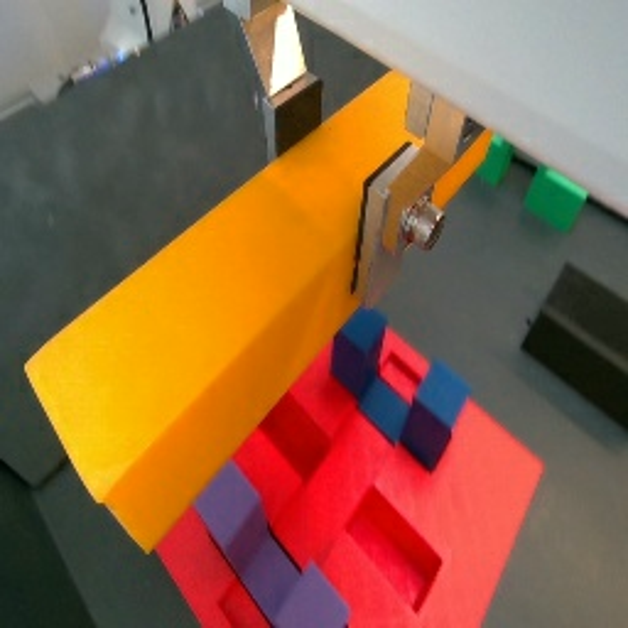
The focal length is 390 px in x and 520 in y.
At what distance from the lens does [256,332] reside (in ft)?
0.36

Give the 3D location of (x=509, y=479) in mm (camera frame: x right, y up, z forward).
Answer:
(156, -94, 293)

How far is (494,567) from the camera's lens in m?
0.27

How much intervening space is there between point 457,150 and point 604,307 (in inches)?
16.09

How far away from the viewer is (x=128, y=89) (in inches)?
14.69

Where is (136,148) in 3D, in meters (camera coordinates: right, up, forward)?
(-0.170, 0.126, 0.381)

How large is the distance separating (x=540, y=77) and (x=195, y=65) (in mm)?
428

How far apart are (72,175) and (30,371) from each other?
11.98 inches

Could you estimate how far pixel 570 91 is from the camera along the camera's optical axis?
0.176 ft

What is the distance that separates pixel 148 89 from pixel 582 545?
0.51 meters

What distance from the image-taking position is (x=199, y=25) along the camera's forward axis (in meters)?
0.41

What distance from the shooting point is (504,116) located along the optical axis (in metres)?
0.06

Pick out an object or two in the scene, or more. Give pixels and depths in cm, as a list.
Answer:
- long yellow block (234, 307): 11.4 cm

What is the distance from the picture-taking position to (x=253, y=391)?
0.399 ft

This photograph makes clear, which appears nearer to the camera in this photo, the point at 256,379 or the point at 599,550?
the point at 256,379

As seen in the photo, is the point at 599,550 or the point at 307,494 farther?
the point at 599,550

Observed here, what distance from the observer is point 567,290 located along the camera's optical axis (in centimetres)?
42.7

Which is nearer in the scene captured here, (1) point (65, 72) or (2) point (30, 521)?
(2) point (30, 521)
